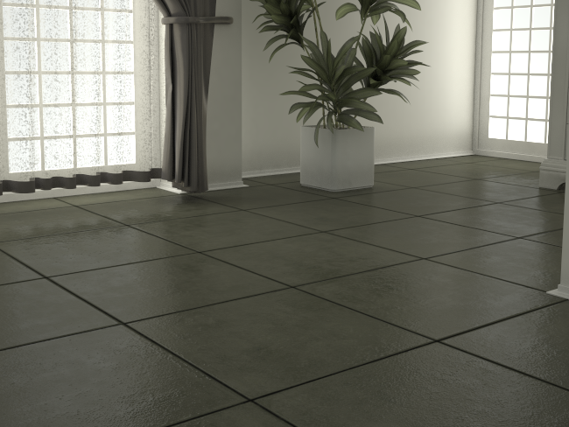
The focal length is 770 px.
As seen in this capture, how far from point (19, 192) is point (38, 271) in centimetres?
112

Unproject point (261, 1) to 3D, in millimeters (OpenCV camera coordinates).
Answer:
(-136, -1235, 4438)

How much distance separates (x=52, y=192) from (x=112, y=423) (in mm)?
2750

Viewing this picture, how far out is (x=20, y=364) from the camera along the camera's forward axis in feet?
6.17

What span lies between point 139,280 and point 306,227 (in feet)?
3.32

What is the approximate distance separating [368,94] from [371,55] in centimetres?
31

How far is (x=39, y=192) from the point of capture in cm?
409

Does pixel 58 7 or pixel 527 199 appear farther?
pixel 527 199

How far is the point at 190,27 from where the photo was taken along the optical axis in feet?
12.5

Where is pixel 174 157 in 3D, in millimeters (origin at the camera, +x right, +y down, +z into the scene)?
(-563, -286, 3981)

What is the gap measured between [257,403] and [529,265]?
4.83ft

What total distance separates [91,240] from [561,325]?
6.13ft

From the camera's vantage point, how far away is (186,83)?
3.84m

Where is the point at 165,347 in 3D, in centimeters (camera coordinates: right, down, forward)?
(-30, 34, 198)

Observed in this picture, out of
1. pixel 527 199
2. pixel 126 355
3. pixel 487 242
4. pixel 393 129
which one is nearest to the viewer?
pixel 126 355

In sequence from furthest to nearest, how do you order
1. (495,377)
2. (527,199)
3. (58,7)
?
(527,199), (58,7), (495,377)

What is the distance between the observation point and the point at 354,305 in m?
2.32

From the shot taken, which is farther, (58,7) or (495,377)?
(58,7)

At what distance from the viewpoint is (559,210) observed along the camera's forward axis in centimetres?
383

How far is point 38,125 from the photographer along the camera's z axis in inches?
148

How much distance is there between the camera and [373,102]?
216 inches

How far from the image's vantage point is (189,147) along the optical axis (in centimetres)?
392

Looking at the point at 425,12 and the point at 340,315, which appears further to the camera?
the point at 425,12
